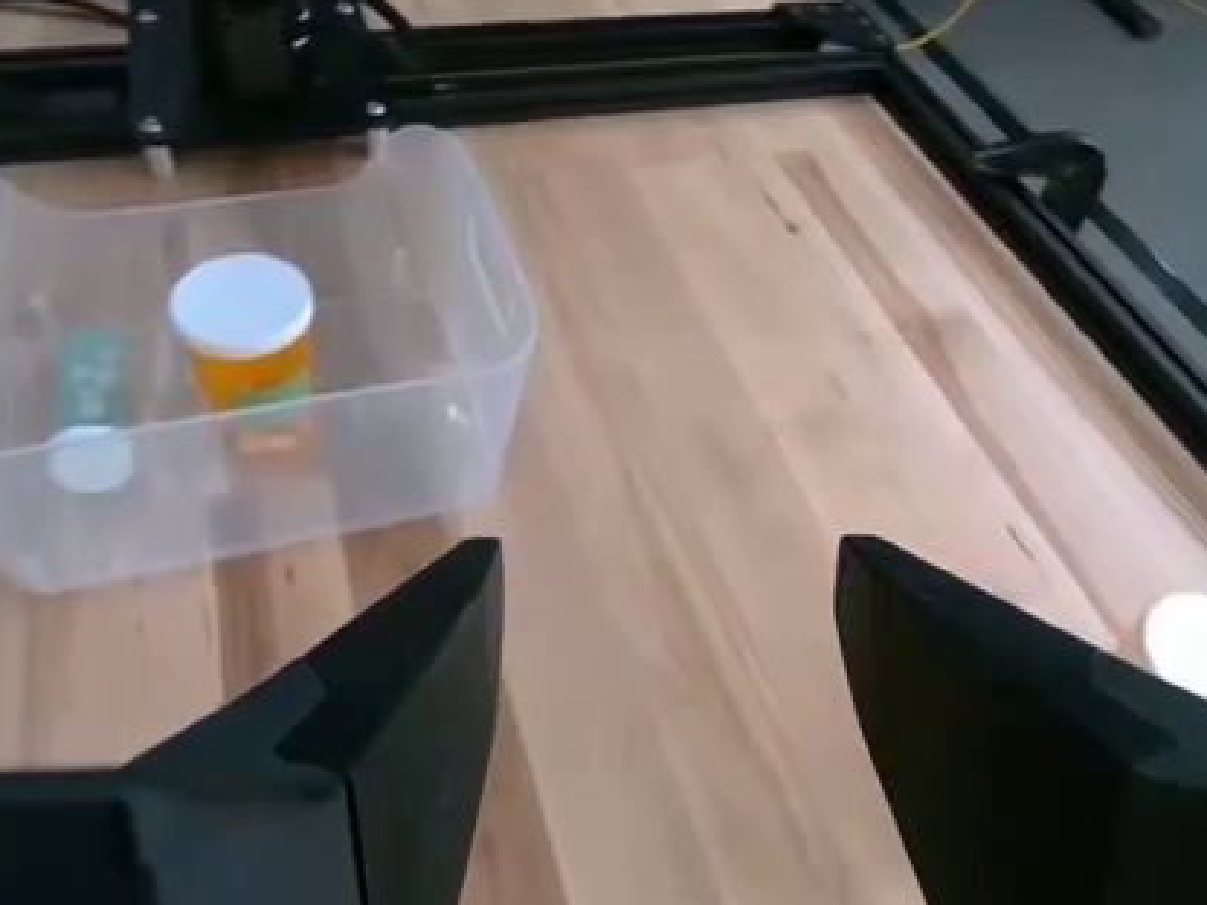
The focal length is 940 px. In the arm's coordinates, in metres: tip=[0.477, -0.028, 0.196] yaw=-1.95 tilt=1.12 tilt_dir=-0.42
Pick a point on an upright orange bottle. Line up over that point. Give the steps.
Upright orange bottle: at (245, 329)
Spot straight below the gripper: below the picture
Error right in the picture: about -0.114 m
Error up in the picture: about 0.164 m
Picture right, in the arm's axes = (cos(yaw), sin(yaw)) = (cos(-1.95), sin(-1.95)) = (-0.370, -0.929)
Picture up, in the arm's axes = (-sin(yaw), cos(yaw)) = (0.929, -0.370)
Move = error right * picture right + error up * picture up = -0.114 * (-0.370, -0.929) + 0.164 * (0.929, -0.370) = (0.195, 0.045) m
Goal = tip + move = (0.477, -0.028) + (0.195, 0.045) = (0.672, 0.017) m
Distance to move = sqrt(0.195^2 + 0.045^2) = 0.200 m
Lined up before the move (within 0.02 m)? 0.200 >= 0.02, so no
